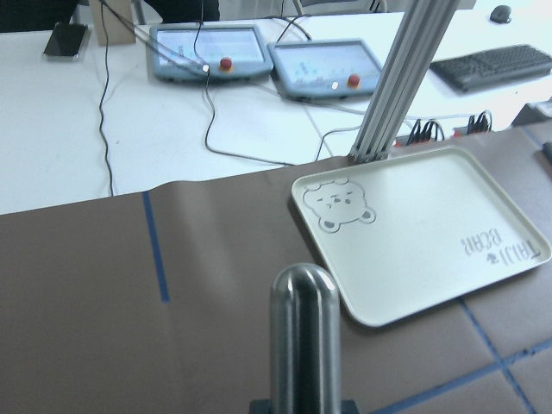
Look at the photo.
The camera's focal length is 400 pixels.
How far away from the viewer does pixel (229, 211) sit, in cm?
58.4cm.
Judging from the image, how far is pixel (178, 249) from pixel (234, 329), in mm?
The distance is about 133mm.
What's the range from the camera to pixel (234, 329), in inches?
It's 19.0in away.
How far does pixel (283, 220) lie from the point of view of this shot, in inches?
Roughly 23.1in from the viewpoint.
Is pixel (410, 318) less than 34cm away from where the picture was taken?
No
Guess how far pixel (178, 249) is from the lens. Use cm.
It's about 53.7cm away.
